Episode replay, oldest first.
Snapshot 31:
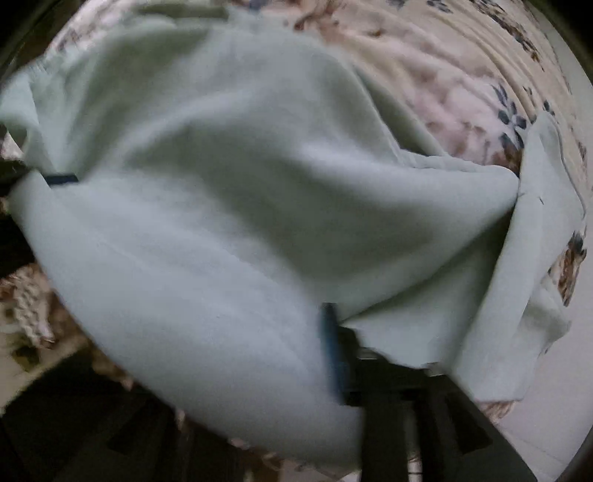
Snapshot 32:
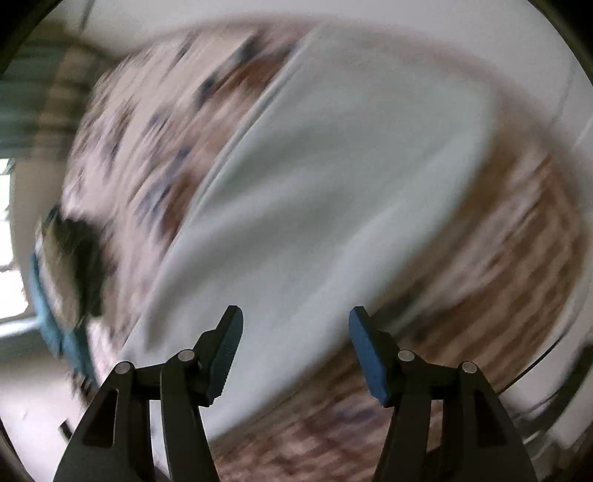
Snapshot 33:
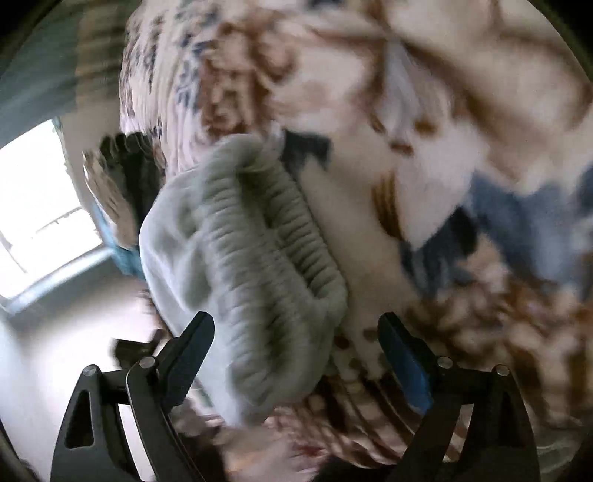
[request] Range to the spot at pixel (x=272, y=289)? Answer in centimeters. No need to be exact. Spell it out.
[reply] Eleven centimetres.
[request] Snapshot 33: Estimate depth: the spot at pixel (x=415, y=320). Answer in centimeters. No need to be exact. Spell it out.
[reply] Ten centimetres.
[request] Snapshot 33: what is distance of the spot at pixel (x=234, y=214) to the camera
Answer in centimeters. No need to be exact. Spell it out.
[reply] Eleven centimetres.
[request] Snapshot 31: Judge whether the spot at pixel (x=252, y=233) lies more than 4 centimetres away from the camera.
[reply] Yes.
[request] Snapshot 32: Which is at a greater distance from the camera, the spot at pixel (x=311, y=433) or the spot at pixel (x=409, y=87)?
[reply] The spot at pixel (x=311, y=433).
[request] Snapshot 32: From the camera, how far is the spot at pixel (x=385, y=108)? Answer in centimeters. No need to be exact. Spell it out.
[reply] Eleven centimetres.
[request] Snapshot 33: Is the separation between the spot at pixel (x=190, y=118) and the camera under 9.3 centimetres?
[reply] No.
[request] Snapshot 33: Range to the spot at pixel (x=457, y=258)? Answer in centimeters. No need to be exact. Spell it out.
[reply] Seven centimetres.
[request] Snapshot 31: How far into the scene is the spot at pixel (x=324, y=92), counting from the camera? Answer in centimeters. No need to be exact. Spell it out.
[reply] Nine centimetres.
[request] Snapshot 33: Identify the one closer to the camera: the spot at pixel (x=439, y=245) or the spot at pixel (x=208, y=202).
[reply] The spot at pixel (x=439, y=245).
